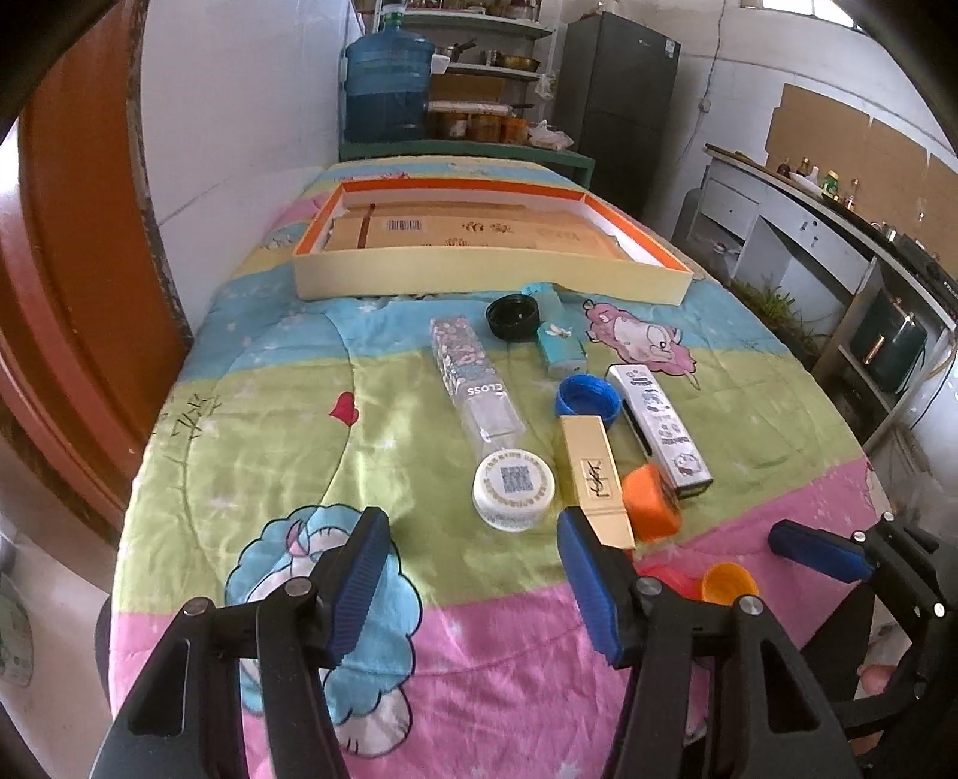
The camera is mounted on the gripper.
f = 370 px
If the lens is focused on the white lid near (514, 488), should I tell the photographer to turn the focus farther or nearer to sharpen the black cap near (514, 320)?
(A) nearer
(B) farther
B
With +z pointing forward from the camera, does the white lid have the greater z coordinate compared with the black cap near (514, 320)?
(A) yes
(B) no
B
